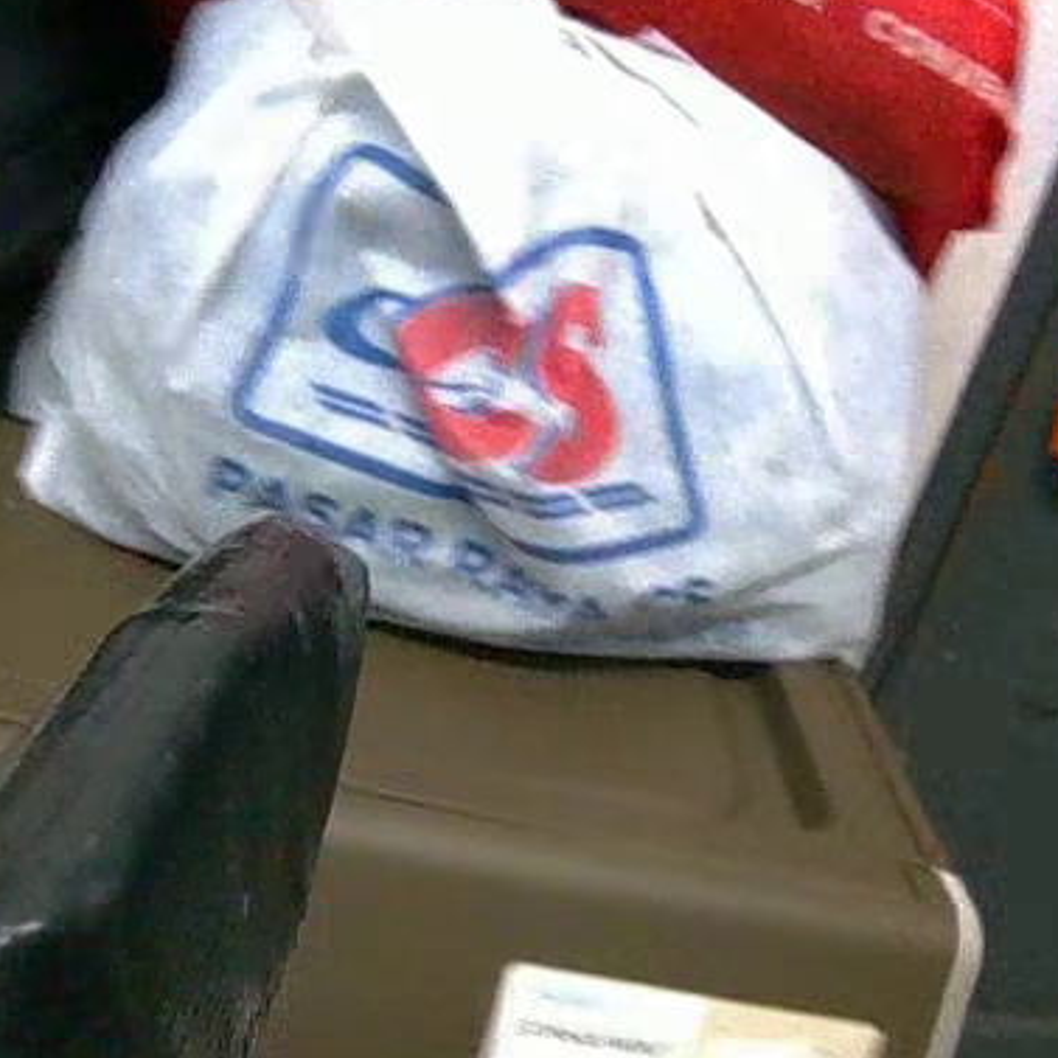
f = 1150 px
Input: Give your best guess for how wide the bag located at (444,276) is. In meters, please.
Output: Approximately 0.290 meters
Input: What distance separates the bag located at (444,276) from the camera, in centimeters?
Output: Approximately 34.8 centimeters
